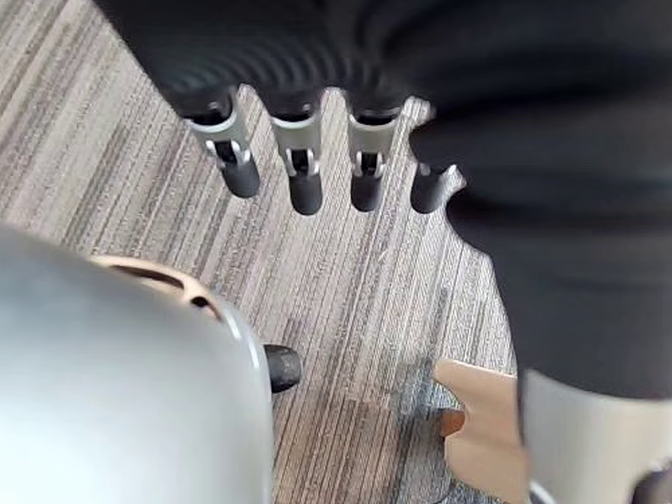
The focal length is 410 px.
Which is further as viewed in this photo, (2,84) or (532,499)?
(2,84)

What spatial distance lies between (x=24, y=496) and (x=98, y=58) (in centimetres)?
62.3

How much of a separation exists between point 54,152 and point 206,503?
1.813 ft

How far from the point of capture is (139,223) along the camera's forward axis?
1.742ft

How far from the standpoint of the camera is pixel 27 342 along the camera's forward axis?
0.336ft

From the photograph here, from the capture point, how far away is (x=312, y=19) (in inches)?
2.62

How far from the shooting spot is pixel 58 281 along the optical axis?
0.116 metres

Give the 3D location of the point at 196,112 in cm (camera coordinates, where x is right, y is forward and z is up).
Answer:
(-4.2, 12.5, 4.2)

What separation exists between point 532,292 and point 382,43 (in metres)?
0.044

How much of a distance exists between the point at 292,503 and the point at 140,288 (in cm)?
46.9

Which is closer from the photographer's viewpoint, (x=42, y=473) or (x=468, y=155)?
(x=468, y=155)

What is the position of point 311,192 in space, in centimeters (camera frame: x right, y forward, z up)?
(-1.2, 20.2, 2.9)

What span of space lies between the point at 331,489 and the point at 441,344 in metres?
0.244

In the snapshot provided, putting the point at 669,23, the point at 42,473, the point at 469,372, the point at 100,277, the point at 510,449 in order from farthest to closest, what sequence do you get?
the point at 469,372 > the point at 510,449 > the point at 100,277 > the point at 42,473 > the point at 669,23

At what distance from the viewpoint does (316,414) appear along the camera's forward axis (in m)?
0.530

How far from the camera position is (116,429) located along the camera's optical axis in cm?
10.9

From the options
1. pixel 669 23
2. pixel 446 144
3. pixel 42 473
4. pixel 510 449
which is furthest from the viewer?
pixel 510 449

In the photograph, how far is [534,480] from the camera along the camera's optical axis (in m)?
0.077

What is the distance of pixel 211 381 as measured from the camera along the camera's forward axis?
5.66 inches

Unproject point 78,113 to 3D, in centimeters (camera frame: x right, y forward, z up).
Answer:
(-33.5, 54.7, 18.0)

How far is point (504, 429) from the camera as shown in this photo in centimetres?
41.9

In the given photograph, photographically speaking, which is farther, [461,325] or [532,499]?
[461,325]

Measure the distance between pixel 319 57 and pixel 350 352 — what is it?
509 millimetres
